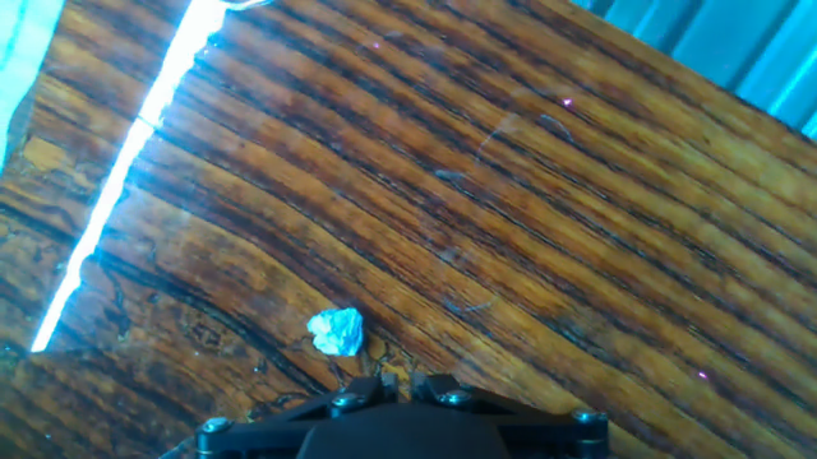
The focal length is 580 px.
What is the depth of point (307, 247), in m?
0.339
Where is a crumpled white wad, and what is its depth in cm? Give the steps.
Location: (337, 333)
Endpoints: (309, 332), (363, 332)
Size in pixels = 363 - 309 = 54 px
Physical size: about 3.4 cm
Depth = focal length * physical size / size in pixels = 580 * 3.4 / 54 = 36.5 cm
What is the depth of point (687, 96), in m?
0.288
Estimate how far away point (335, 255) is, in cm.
33.6
